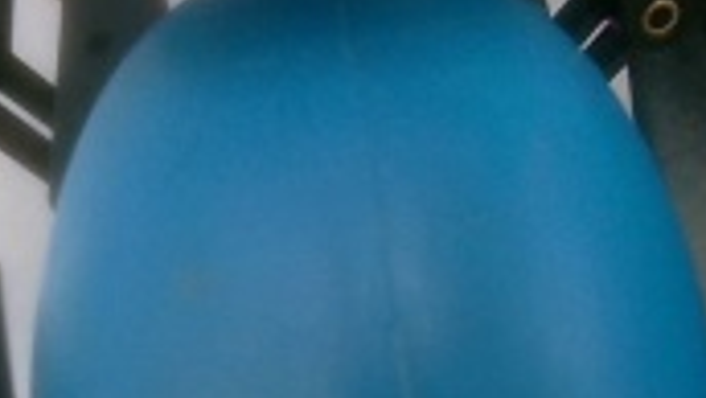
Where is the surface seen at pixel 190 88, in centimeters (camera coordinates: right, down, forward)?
(-1.3, -0.9, 7.3)

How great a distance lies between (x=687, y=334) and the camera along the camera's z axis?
71mm

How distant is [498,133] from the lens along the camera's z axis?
70 millimetres

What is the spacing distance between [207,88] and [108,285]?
18 mm

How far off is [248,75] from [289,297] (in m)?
0.019

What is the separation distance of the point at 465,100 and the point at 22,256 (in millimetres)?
222

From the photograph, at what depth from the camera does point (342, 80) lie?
71 millimetres

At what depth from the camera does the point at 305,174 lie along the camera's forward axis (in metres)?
0.067

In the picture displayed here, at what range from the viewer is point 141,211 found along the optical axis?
0.226 ft

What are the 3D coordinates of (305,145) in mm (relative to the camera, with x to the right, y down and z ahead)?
(-4, -4, 68)

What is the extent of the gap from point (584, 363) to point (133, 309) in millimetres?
33

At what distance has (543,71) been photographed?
0.075 m

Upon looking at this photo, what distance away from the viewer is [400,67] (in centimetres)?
7.2

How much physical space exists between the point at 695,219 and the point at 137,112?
364 millimetres

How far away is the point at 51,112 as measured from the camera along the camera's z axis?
0.440ft

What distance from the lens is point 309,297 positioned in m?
0.064

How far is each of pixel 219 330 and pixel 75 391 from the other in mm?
13

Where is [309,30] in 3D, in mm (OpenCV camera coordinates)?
(-4, -14, 75)
